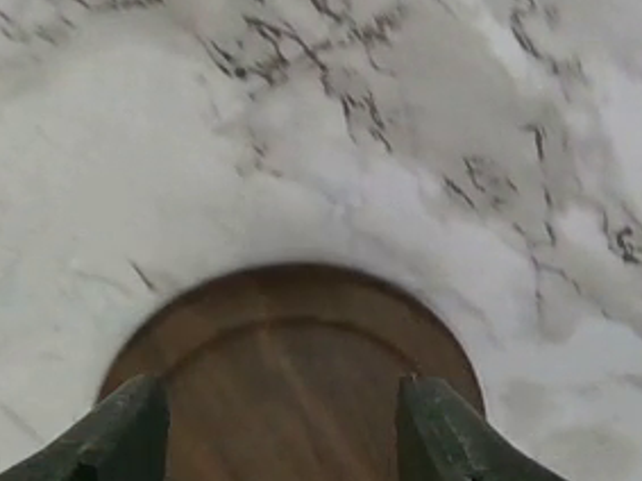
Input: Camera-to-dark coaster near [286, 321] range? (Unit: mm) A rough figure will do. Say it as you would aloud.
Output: One hundred ninety-five millimetres
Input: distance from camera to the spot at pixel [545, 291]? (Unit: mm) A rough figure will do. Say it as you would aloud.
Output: Two hundred millimetres
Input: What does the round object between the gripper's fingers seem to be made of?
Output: It looks like wood.
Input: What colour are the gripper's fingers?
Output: The gripper's fingers are black or dark grey.
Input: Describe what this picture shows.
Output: A round, brown, coaster-like object lies on a pale surface with dark veins, with the dark fingers of a gripper on either side of it.
